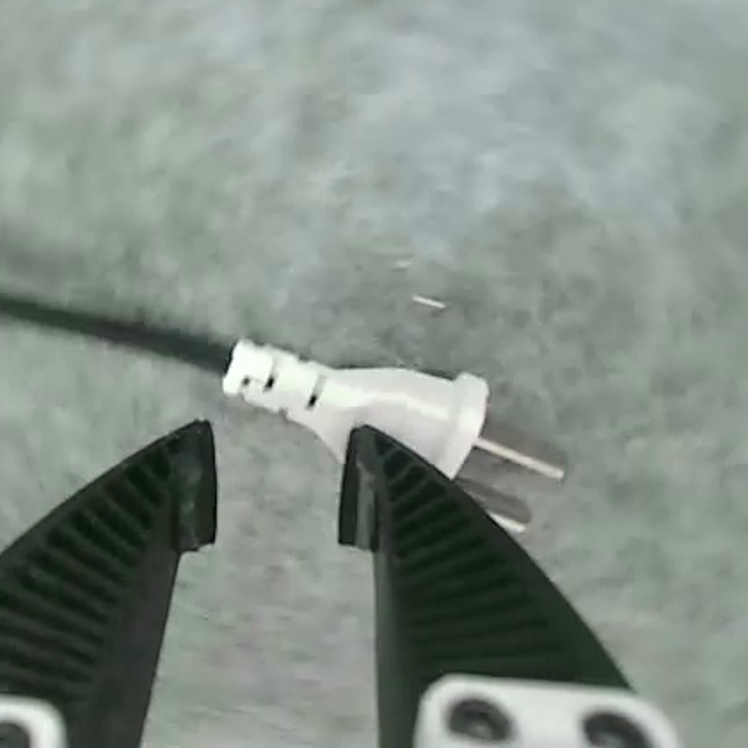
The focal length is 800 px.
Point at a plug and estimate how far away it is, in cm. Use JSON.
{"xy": [436, 414], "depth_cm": 11.8}
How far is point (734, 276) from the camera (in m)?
0.106
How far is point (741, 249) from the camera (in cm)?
10.4
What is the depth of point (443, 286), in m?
0.114
